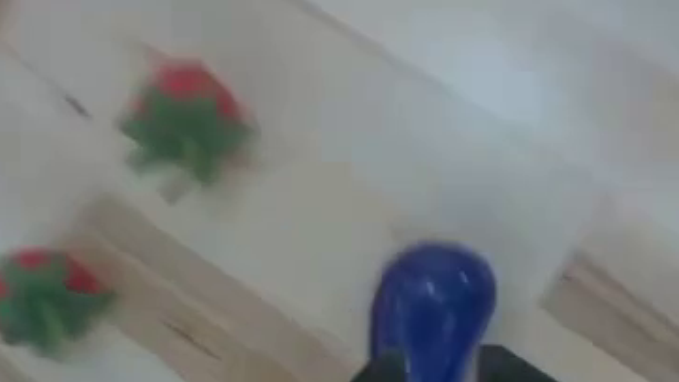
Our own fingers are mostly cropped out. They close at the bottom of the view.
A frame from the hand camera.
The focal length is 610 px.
Estimate how much forward motion is left before the fingertips draw even with the red strawberry at (187, 81).
Answer:
About 10.3 cm.
Side offset from my fingertips to the red strawberry at (187, 81)?
Answer:
Just about 7.2 cm to the left.
In camera terms, does the TCP go up or down to point at the red strawberry at (187, 81)?
Answer:
That's a move up.
